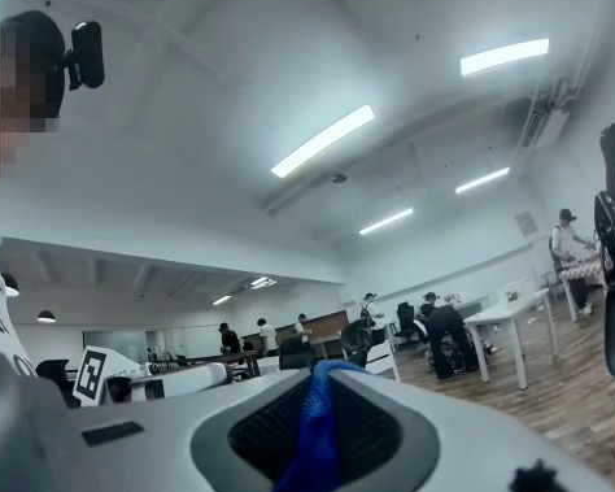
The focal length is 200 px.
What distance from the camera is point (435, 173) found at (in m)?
3.519

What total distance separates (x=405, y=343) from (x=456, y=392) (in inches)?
124.75

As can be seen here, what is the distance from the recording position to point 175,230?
7.210 feet

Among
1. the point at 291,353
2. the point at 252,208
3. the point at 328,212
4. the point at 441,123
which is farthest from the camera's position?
the point at 328,212

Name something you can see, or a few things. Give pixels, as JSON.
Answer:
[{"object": "cloth", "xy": [304, 464]}]

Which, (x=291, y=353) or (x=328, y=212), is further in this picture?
(x=328, y=212)

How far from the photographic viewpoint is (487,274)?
3.549 meters

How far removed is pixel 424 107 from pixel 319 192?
7.543 feet

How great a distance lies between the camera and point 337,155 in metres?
3.048

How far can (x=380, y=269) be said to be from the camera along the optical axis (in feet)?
16.876

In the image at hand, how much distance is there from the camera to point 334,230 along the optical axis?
4.999m

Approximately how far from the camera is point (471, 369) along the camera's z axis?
169.6 cm

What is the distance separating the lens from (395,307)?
472.5cm

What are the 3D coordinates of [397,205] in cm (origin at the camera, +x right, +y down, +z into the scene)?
(212.8, -100.3, 436.9)

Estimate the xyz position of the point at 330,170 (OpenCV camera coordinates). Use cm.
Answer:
(36.2, -125.7, 317.0)

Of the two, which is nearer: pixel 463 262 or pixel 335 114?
pixel 335 114

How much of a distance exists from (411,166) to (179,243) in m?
4.005

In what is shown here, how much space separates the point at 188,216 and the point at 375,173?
10.389 ft
